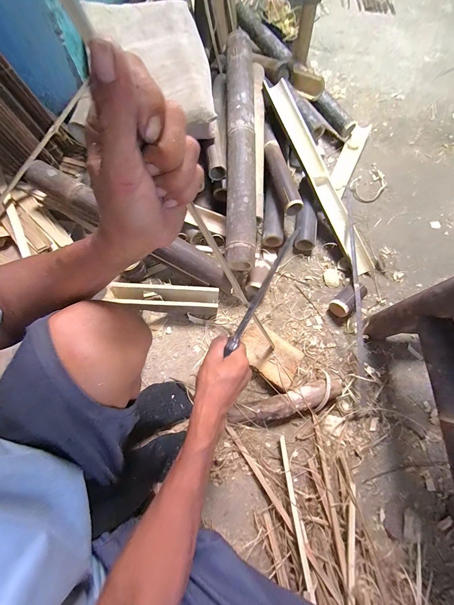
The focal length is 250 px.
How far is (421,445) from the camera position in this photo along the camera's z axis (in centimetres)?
63.0

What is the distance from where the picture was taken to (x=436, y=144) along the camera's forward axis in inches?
39.25

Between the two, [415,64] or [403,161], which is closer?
[403,161]

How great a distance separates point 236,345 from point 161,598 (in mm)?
286

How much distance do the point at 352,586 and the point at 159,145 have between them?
2.529 feet

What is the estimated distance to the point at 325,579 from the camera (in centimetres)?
51.3

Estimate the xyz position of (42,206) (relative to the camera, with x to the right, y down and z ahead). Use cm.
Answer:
(-55.5, -28.8, 76.2)

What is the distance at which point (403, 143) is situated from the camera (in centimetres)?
99.3

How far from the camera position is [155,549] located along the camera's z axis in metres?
0.27

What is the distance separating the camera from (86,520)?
29.3 centimetres

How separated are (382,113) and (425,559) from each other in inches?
57.29

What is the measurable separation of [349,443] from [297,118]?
990 millimetres

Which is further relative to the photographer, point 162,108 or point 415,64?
point 415,64

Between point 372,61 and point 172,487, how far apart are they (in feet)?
5.81

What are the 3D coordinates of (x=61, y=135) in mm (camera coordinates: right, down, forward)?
(-490, -495, 749)

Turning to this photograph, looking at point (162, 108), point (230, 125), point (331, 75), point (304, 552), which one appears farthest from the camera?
point (331, 75)

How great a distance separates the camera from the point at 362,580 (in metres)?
0.48

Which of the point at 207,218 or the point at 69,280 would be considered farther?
the point at 207,218

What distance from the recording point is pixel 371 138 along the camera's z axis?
980 mm

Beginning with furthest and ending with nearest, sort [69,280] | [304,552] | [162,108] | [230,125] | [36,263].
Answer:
[230,125] → [304,552] → [36,263] → [69,280] → [162,108]

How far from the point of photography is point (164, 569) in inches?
10.42

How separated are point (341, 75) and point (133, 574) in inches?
66.10

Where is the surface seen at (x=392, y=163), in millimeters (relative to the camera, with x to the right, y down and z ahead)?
(623, -523, 952)
